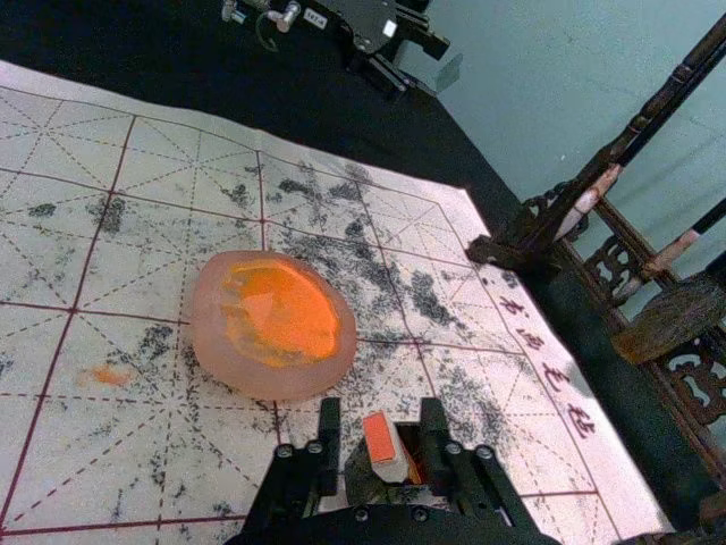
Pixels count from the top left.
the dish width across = 9.3 centimetres
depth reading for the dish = 21.6 centimetres
